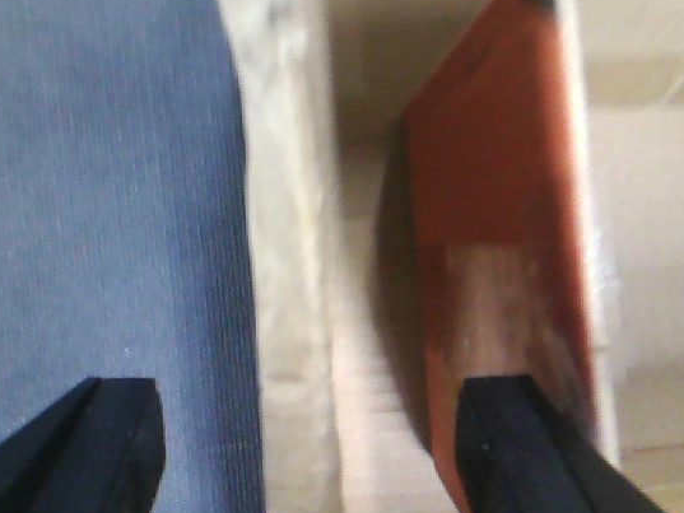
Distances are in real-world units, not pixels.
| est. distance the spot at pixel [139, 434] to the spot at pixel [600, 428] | 3 inches |
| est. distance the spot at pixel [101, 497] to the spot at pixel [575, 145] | 4 inches |
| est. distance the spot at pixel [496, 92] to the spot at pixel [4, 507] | 5 inches |
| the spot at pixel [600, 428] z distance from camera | 4 inches |
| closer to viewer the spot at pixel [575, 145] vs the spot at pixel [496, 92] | the spot at pixel [575, 145] |
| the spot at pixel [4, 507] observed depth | 3 inches |
